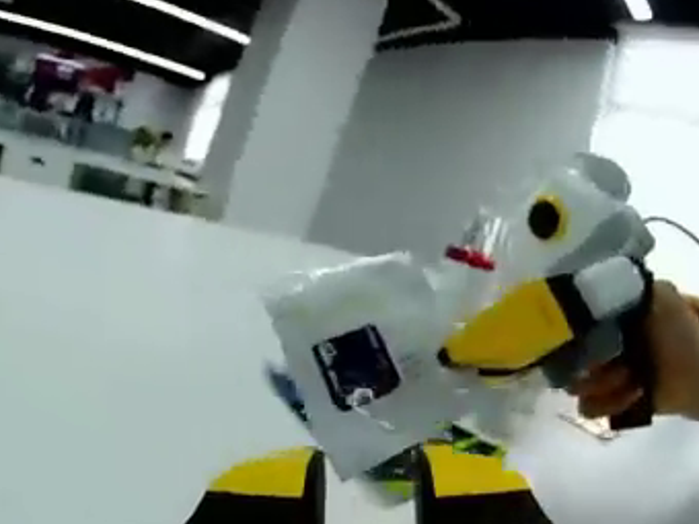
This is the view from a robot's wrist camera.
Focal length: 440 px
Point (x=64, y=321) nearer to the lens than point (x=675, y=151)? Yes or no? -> yes
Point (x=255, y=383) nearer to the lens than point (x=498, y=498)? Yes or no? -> no
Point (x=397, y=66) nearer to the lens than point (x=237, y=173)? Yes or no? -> no
